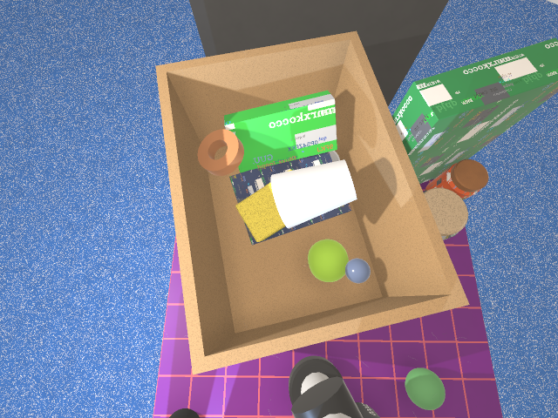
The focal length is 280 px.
Report the depth value at the jar near <462, 178>. (Unit: centimeters) Leave out the unit.
47.9
How far is the ball near <357, 271> from where the picture was taken (centimeters)? Leave out the unit.
44.3
What depth does the camera see the cup near <311, 192> at (centimeters)? Leave out the unit.
34.5
Please give distance of the box near <472, 105> from pixel <290, 379>. (Unit: centimeters) Leave out the unit.
45.3
How far from the cup near <311, 192> is the ball near <357, 271> (centimeters)? Leave out the unit.
17.5
Taking 60 cm as the threshold, is the box near <472, 105> beyond it from the camera? Answer yes or no.
No.
Compare pixel <290, 379> with pixel <78, 86>: which one is closer to the camera?
pixel <290, 379>
The jar near <462, 178> and pixel <386, 219>: distance (centimeters)? Leave out the unit.
16.8
